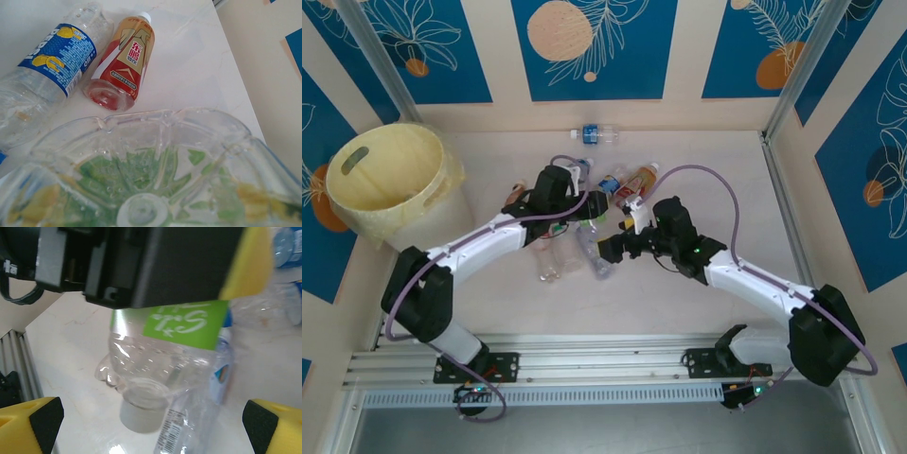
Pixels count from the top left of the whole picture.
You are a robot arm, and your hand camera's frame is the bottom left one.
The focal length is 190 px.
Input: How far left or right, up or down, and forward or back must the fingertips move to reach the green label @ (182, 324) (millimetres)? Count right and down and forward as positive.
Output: (+15, -36, +23)
